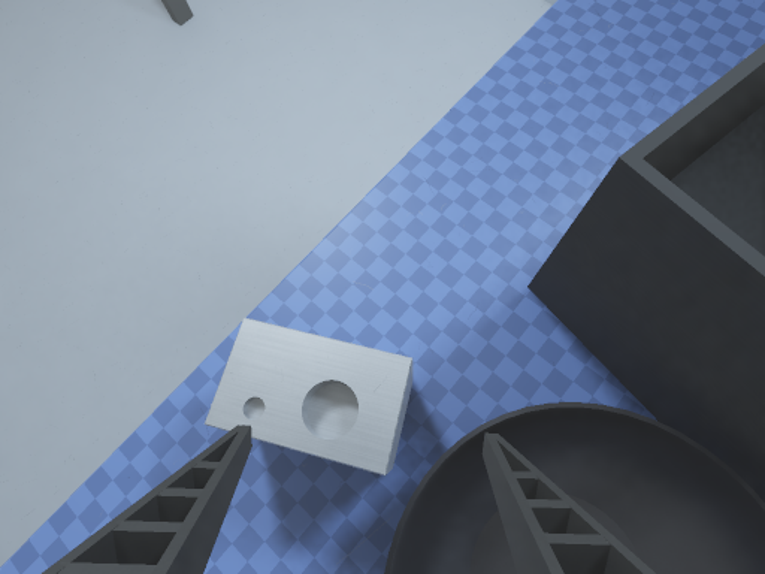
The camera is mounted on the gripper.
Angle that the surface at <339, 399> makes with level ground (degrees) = 0
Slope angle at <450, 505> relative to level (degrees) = 42
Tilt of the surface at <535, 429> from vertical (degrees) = 34
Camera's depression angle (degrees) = 70
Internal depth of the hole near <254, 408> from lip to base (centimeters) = 0.5
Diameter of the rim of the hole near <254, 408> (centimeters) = 0.9
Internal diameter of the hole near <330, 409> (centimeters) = 2.4
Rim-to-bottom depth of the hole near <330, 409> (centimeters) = 1.1
